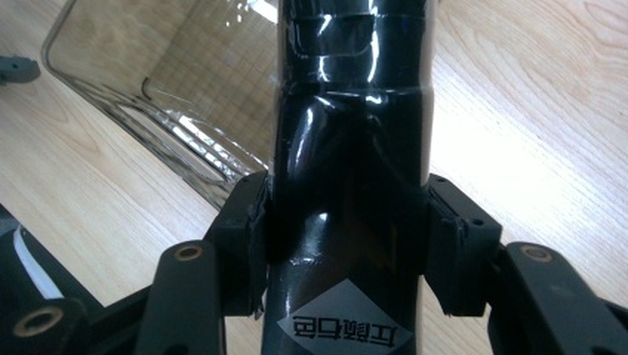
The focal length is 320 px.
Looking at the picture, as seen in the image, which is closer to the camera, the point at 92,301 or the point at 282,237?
the point at 282,237

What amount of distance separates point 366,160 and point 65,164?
0.962 feet

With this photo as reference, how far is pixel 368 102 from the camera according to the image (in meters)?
0.071

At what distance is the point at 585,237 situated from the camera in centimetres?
19.7

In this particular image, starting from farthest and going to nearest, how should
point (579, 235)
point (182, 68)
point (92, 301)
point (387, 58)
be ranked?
point (92, 301), point (182, 68), point (579, 235), point (387, 58)

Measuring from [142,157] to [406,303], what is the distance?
24.0cm

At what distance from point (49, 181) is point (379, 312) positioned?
0.310 m

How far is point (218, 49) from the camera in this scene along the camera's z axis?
0.782ft

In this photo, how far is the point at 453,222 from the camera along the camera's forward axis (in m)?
0.072

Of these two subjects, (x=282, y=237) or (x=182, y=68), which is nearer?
(x=282, y=237)

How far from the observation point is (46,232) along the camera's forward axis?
27.3 centimetres

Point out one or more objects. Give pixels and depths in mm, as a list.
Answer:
- glossy black plastic bottle (348,148): 72 mm
- bin (169,96): 246 mm

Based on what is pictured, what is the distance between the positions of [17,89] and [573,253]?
44.0 centimetres

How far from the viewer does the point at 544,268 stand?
0.200ft

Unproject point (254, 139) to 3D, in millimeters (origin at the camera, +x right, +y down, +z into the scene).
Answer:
(-43, -27, 235)

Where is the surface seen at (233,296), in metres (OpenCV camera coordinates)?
(-0.018, 0.027, 0.073)

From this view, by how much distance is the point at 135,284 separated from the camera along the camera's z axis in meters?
0.258

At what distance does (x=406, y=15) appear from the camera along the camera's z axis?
6.9cm
